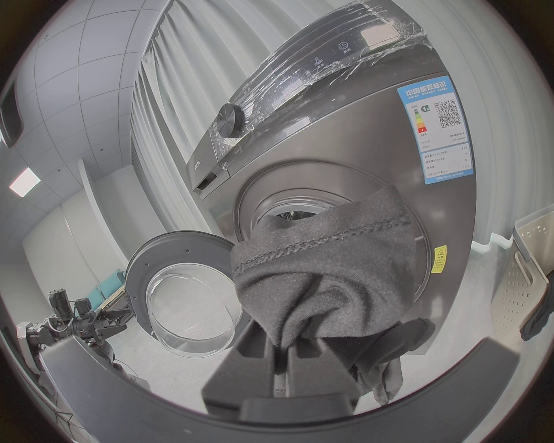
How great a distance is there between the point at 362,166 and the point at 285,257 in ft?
0.542

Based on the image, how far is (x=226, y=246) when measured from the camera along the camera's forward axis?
1.309 feet

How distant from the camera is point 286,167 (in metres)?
0.230

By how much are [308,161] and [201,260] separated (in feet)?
1.172

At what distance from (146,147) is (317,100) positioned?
225.0 centimetres

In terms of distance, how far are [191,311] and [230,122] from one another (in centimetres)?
50.8

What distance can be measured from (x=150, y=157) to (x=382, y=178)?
226.3 cm

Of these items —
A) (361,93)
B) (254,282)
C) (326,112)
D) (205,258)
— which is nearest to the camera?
(254,282)

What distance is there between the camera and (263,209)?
1.036 ft

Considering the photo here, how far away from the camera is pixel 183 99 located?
2.836 ft

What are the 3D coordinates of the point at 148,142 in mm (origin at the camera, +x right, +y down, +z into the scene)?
(-1522, -923, 1298)

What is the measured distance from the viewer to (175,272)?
353mm

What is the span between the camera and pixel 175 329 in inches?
14.31

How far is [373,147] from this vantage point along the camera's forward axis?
142mm

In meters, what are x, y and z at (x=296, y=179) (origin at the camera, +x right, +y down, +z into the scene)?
(0.030, -0.065, 0.234)

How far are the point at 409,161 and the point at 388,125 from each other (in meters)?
0.046

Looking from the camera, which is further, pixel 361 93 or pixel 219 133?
pixel 219 133

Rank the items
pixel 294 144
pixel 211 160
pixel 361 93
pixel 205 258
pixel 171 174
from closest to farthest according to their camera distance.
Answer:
pixel 361 93 → pixel 294 144 → pixel 211 160 → pixel 205 258 → pixel 171 174

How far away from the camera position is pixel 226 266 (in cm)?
39.6

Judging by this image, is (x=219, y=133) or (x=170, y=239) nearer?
(x=219, y=133)

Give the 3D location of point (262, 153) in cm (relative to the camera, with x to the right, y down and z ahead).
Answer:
(-2.4, -10.8, 22.9)

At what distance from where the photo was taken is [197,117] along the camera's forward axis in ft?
2.911

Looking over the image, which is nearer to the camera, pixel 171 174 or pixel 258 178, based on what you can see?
pixel 258 178
